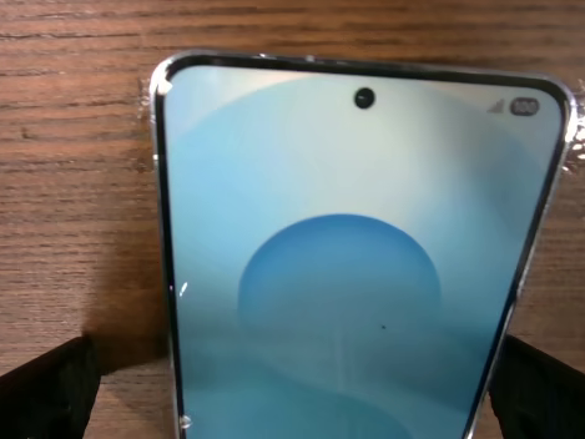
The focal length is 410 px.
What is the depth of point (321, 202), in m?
0.075
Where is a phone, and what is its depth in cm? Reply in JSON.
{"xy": [359, 172], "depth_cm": 7.3}
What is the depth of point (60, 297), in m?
0.091
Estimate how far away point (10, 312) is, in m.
0.092
